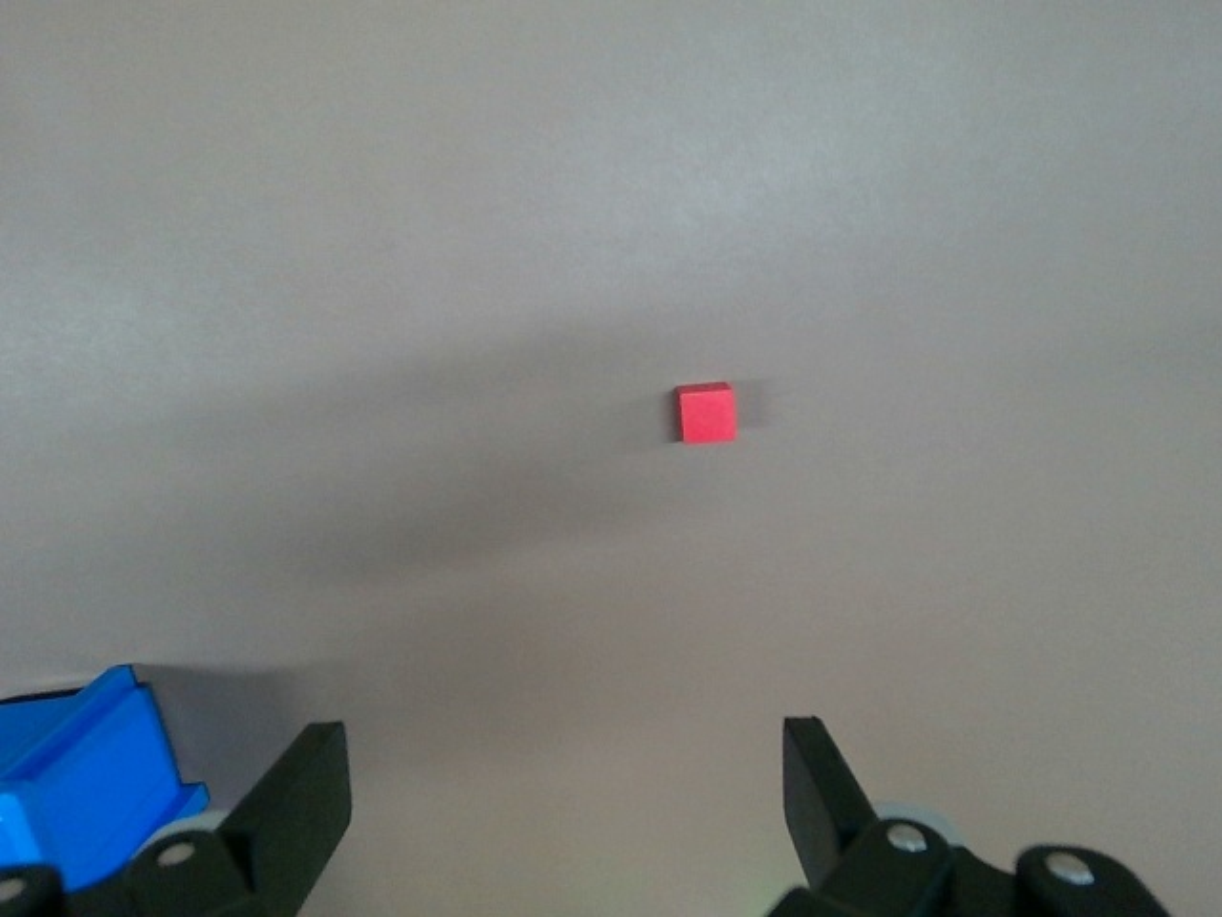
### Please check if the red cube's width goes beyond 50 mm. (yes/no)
no

